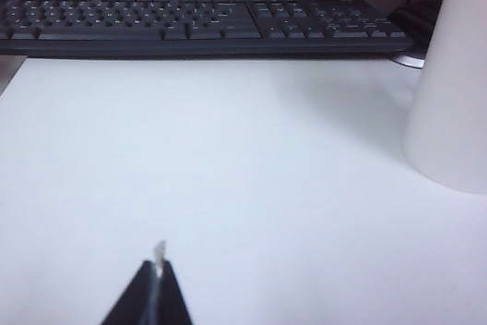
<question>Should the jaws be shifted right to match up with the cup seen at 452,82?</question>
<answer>yes</answer>
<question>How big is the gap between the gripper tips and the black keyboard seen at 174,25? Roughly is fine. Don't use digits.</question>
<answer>three hundred forty-six millimetres</answer>
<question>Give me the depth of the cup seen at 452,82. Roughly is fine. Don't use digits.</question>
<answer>two hundred forty-five millimetres</answer>
